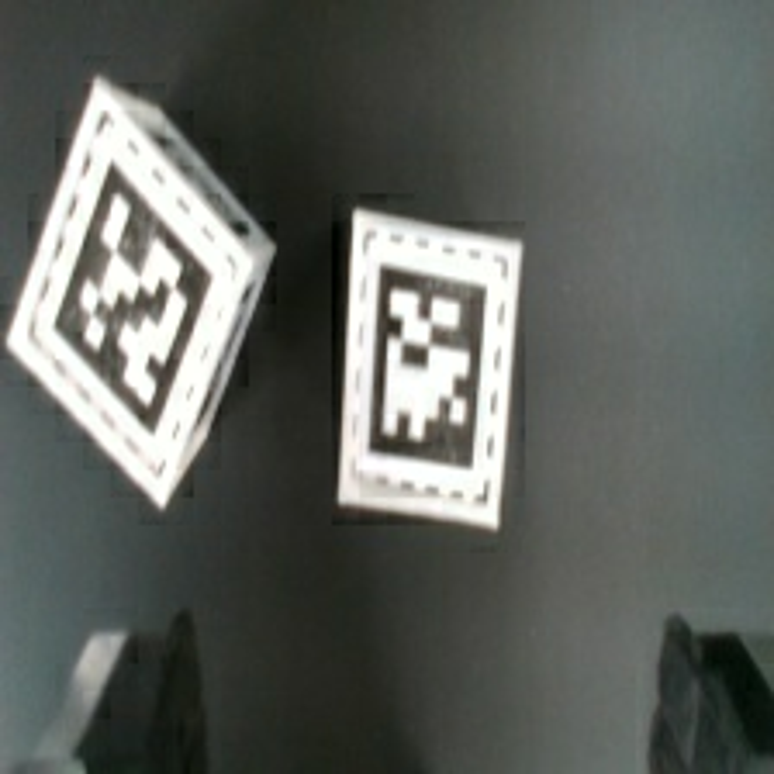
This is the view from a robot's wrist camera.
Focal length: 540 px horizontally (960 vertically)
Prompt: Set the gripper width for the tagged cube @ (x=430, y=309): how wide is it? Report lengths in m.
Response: ~0.030 m

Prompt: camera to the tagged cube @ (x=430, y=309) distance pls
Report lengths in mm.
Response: ~99 mm

